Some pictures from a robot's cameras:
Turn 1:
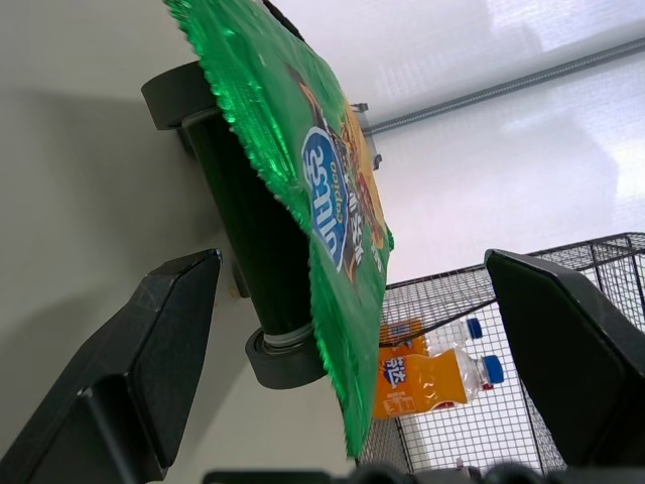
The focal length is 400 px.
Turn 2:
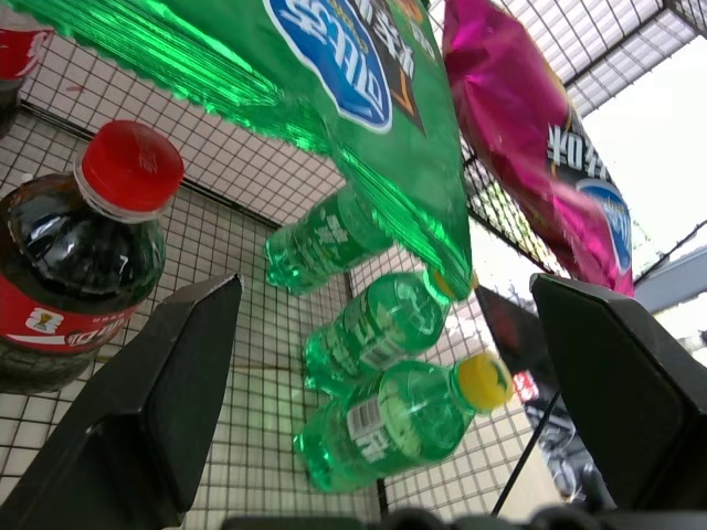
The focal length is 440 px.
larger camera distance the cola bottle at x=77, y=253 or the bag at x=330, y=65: The cola bottle
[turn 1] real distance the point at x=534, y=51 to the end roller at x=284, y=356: 89.8 cm
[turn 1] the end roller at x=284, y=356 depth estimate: 11.7 cm
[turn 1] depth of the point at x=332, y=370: 8.1 cm
